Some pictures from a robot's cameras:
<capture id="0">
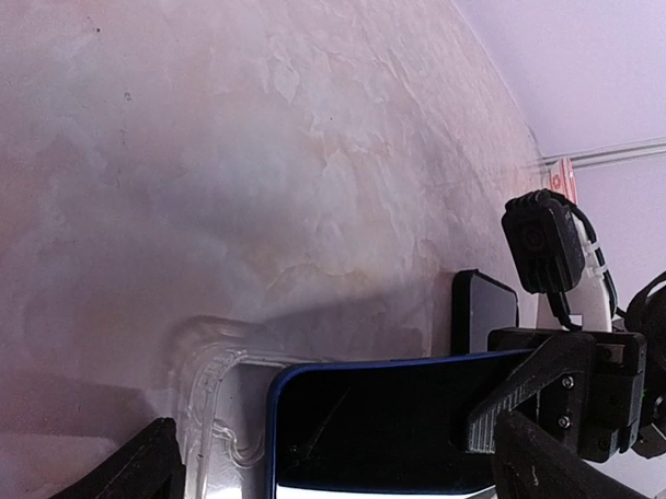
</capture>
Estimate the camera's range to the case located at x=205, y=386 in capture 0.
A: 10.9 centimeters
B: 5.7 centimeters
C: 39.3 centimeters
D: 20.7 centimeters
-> A
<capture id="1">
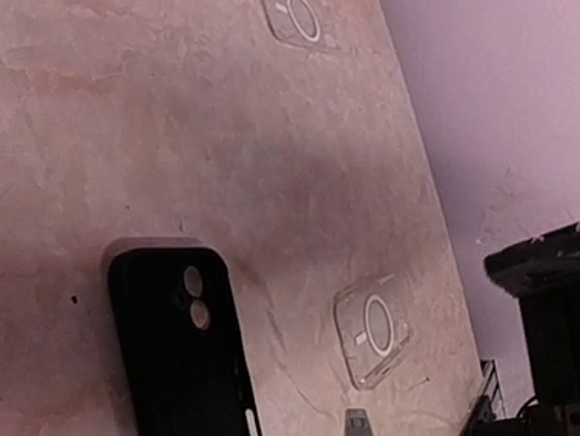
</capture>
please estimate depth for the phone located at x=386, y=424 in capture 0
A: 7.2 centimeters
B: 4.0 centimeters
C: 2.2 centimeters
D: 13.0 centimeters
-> D
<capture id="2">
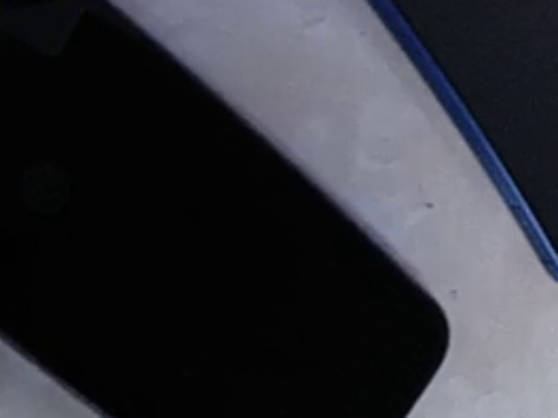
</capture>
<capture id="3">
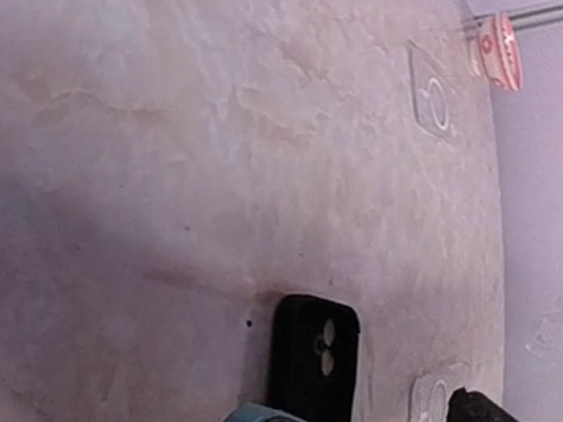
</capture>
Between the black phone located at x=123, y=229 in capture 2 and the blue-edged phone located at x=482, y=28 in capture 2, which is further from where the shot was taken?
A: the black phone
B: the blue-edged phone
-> B
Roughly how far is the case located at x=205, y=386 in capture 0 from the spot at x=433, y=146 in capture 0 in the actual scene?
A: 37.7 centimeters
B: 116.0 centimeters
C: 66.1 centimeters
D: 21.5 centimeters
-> D
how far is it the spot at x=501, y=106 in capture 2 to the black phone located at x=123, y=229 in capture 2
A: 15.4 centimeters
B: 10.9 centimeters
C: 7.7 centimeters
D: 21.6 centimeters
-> B
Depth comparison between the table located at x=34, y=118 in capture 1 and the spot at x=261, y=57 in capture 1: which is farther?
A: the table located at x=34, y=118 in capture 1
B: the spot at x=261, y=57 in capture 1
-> B
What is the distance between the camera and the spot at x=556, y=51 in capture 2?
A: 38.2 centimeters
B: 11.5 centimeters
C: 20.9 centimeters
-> C
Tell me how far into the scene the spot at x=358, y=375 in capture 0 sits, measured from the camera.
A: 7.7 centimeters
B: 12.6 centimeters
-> B
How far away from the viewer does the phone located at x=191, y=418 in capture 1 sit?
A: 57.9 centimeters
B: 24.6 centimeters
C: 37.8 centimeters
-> B
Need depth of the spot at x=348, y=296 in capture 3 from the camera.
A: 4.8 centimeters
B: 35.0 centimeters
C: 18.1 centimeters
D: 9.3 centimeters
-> B
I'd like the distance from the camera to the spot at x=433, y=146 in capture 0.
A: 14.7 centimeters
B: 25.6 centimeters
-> B
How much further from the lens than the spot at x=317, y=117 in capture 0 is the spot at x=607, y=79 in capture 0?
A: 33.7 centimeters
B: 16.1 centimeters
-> A
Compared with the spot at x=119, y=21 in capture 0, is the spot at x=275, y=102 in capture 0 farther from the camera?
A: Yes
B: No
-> A
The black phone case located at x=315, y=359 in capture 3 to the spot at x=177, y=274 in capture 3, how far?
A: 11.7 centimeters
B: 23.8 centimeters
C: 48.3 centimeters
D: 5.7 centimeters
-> A
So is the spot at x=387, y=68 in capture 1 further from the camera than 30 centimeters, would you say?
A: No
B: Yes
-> B
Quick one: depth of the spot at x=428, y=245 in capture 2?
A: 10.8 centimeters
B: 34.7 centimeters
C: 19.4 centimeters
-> C
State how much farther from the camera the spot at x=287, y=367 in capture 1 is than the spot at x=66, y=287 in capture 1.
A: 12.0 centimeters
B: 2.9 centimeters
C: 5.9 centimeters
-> A
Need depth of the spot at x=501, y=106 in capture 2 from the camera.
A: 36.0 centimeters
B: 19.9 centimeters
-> B
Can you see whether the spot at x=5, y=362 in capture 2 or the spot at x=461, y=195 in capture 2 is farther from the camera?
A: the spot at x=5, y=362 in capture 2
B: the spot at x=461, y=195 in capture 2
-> B
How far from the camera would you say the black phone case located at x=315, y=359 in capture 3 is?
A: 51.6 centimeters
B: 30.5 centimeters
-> B
